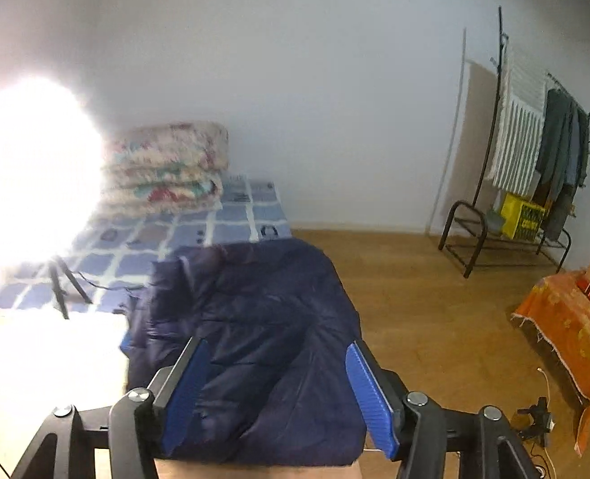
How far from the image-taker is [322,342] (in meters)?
0.323

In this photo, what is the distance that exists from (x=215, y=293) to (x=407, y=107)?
1612mm

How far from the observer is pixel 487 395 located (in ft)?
2.417

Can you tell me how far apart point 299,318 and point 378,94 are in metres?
1.471

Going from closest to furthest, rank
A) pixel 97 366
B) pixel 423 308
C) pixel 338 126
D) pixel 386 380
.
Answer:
pixel 386 380 → pixel 97 366 → pixel 423 308 → pixel 338 126

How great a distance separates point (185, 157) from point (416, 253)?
1.405 m

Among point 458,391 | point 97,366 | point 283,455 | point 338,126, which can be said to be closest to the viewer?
point 283,455

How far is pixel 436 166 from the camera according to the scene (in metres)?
1.688

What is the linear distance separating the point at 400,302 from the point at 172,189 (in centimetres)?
109.0

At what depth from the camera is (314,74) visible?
1261 millimetres

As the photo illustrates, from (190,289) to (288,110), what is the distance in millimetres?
1241

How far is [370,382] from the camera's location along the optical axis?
0.085 m

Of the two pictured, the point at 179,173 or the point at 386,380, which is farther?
the point at 179,173

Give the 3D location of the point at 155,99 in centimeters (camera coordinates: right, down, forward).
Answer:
(-67.7, -72.8, 113.0)

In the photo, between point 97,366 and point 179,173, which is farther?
point 179,173

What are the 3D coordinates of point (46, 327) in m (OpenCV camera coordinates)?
(-0.586, 0.196, 0.428)

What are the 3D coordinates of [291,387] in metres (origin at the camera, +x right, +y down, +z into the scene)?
(-0.002, 0.162, 0.272)

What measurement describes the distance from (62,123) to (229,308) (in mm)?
443

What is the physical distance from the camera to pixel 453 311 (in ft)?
3.786

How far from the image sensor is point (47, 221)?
0.373m

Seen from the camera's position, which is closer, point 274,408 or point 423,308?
point 274,408

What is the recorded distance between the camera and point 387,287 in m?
1.279

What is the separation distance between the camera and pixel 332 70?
126.3cm
